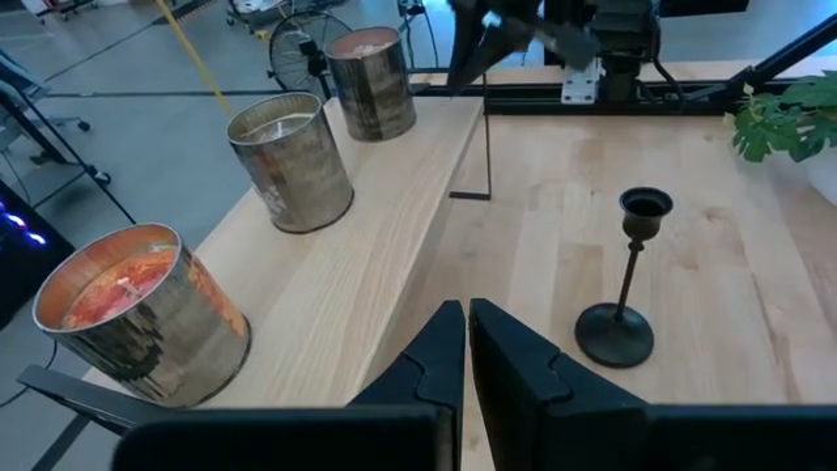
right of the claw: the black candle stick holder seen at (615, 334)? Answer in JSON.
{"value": true}
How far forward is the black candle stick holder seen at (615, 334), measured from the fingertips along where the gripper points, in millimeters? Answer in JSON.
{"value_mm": 240}
